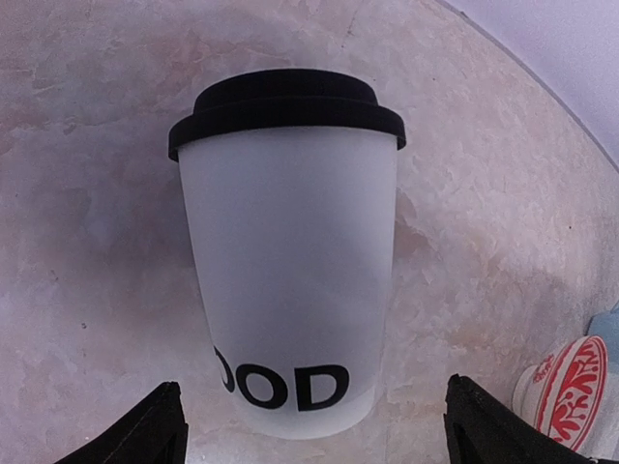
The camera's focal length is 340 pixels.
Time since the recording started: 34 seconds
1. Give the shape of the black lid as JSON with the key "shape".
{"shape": "round"}
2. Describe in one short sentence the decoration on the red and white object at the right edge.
It has a red leafy pattern on a white background.
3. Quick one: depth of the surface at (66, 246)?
132 millimeters
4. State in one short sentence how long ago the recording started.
The recording started 34 seconds ago.
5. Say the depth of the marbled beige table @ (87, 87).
140 millimeters
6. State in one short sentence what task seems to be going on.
The gripper seems to be approaching a lidded cup to pick it up.
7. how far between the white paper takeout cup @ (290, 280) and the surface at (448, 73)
226 millimeters
